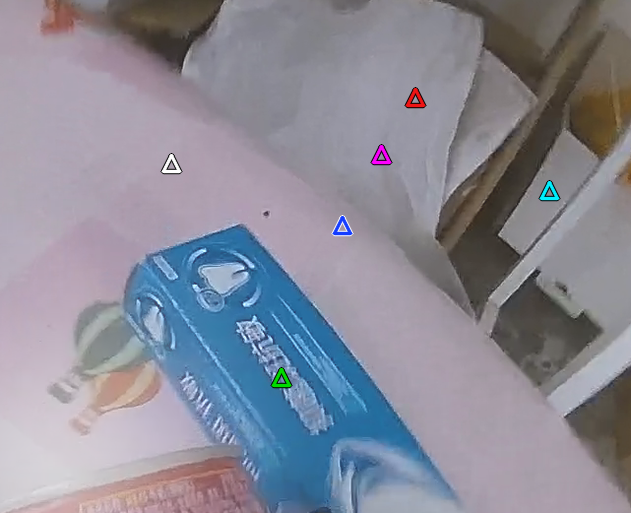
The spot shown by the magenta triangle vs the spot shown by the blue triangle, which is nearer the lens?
The spot shown by the blue triangle

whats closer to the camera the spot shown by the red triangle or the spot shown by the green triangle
The spot shown by the green triangle

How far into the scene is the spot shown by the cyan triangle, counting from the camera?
1250 mm

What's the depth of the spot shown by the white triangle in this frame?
295 mm

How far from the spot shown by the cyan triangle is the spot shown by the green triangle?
1202 mm

